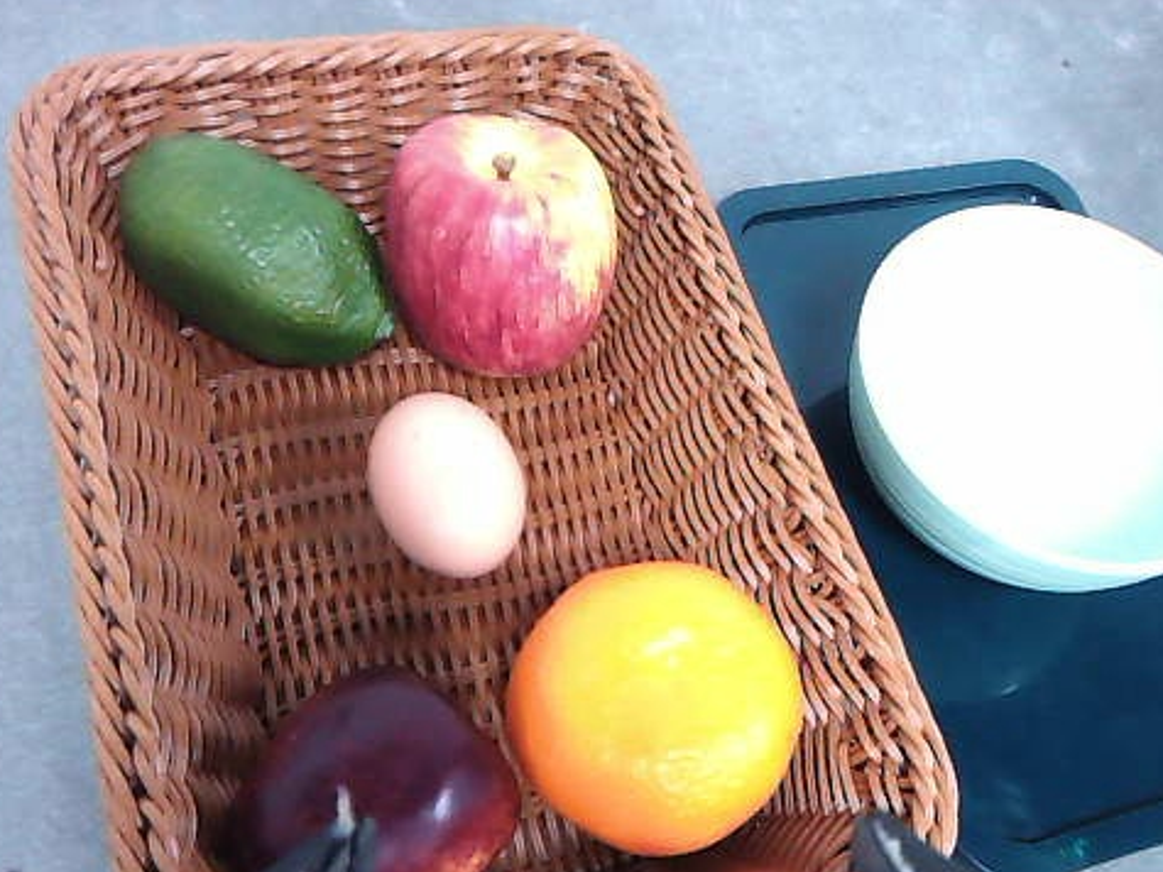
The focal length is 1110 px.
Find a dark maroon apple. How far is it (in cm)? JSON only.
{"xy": [380, 736], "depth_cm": 25.7}
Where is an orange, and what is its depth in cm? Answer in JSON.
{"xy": [652, 682], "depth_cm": 27.4}
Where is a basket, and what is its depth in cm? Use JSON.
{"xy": [238, 576], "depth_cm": 32.7}
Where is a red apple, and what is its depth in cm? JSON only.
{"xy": [500, 238], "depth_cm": 31.3}
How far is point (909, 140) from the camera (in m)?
0.472
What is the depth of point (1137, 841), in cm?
35.5
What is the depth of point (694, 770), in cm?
27.0
